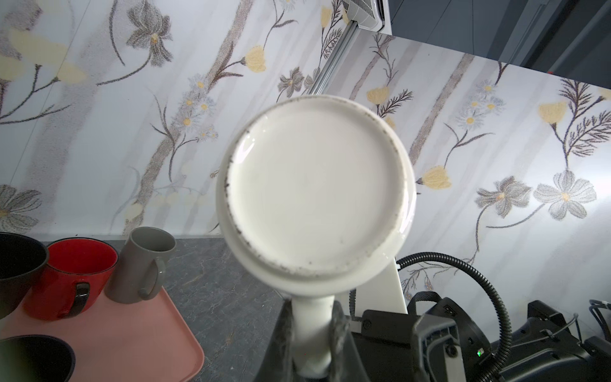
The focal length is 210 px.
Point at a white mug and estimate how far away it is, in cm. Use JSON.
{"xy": [317, 185], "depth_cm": 8.1}
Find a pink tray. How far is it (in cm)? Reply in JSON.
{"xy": [134, 341], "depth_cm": 36.0}
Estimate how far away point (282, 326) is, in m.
0.072
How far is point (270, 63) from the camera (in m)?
0.687
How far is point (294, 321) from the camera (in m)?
0.076
